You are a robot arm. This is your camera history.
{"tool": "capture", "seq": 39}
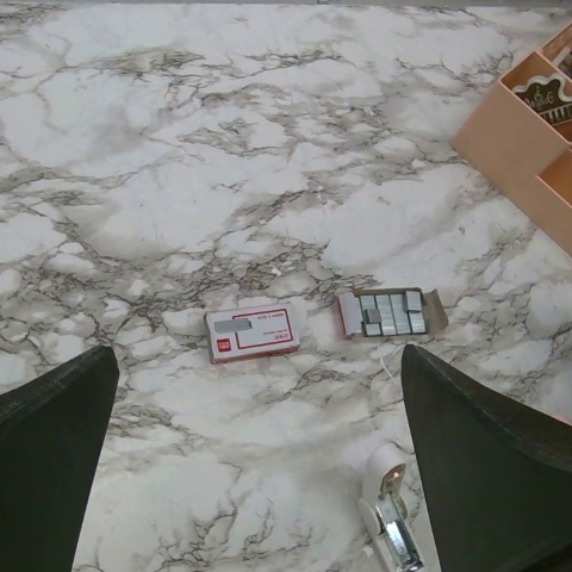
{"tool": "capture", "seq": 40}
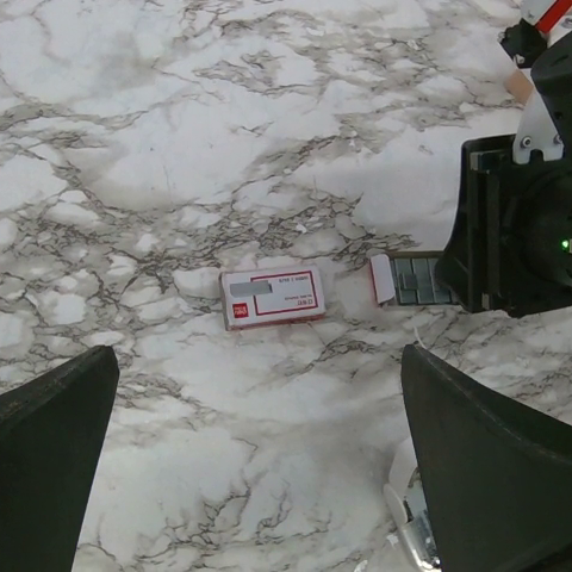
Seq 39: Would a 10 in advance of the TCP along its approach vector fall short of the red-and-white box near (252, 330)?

No

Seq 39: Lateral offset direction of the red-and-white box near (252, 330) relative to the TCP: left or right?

Left

